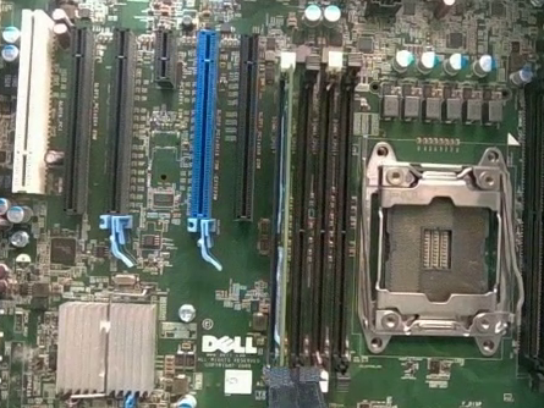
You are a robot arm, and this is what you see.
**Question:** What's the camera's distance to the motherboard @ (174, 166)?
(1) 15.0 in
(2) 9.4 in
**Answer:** 2

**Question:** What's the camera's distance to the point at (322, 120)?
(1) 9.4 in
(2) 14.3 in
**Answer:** 1

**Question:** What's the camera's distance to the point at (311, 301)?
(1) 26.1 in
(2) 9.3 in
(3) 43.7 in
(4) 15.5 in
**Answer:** 2

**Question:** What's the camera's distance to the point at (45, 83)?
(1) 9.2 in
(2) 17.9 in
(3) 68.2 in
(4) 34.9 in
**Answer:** 1

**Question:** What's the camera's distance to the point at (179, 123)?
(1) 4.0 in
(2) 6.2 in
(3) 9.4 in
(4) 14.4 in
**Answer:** 3

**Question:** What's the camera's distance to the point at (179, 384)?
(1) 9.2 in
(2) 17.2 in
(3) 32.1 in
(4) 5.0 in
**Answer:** 1

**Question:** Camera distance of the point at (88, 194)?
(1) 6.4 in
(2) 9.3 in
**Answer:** 2

